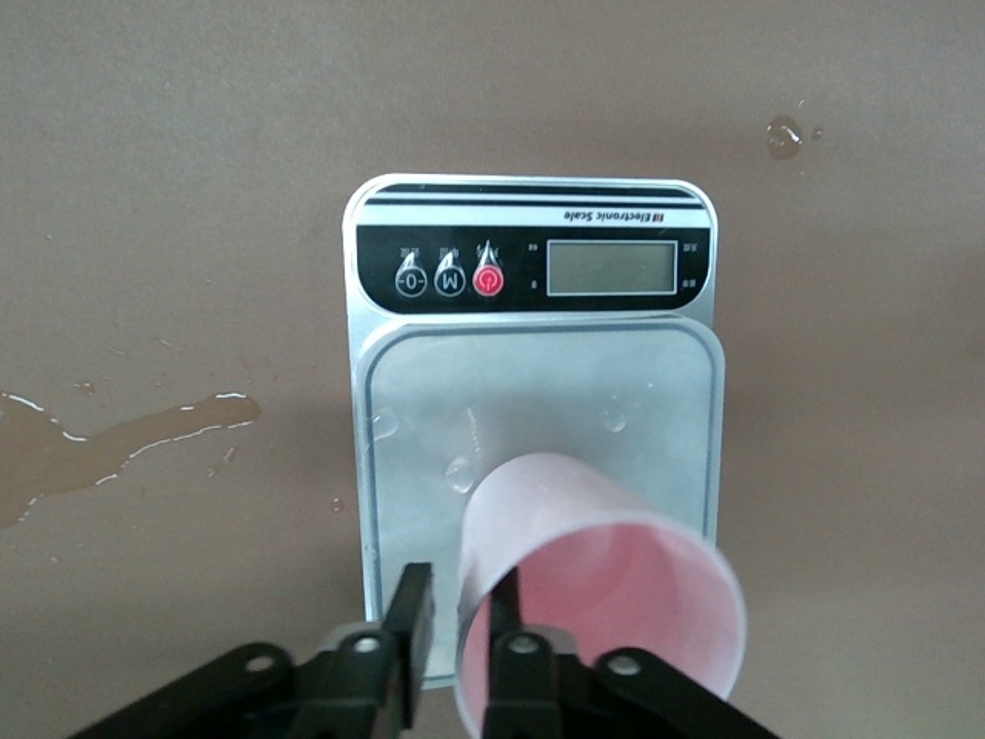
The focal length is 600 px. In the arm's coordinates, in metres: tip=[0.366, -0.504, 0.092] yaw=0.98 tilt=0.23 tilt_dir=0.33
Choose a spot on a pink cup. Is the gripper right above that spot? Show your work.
Pink cup: at (613, 573)
Going straight down, the gripper lands at: (459, 601)
Offset right in the image ≈ 0.065 m
Offset up in the image ≈ -0.030 m (as if seen from straight overhead; perspective puts the point's pixel above the landing spot)
Image right, in the arm's axes = (cos(yaw), sin(yaw)) = (cos(0.98), sin(0.98)) = (0.557, 0.830)
Image up, in the arm's axes = (-sin(yaw), cos(yaw)) = (-0.830, 0.557)
Move = offset right × image right + offset up × image up = 0.065 × (0.557, 0.830) + (-0.030) × (-0.830, 0.557) = (0.061, 0.037) m
Target = tip + move = (0.366, -0.504) + (0.061, 0.037) = (0.427, -0.467) m
Distance to move = √(0.061² + 0.037²) = 0.071 m
Lined up (within 0.02 m)? 0.071 ≥ 0.02, so no
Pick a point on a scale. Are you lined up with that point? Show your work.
Scale: at (531, 311)
Going straight down, the gripper lands at: (459, 601)
Offset right in the image ≈ 0.040 m
Offset up in the image ≈ 0.070 m
Image right, in the arm's axes = (cos(yaw), sin(yaw)) = (cos(0.98), sin(0.98)) = (0.557, 0.830)
Image up, in the arm's axes = (-sin(yaw), cos(yaw)) = (-0.830, 0.557)
Move = offset right × image right + offset up × image up = 0.040 × (0.557, 0.830) + 0.070 × (-0.830, 0.557) = (-0.036, 0.072) m
Target = tip + move = (0.366, -0.504) + (-0.036, 0.072) = (0.330, -0.432) m
Distance to move = √((-0.036)² + 0.072²) = 0.080 m
Lined up (within 0.02 m)? 0.080 ≥ 0.02, so no
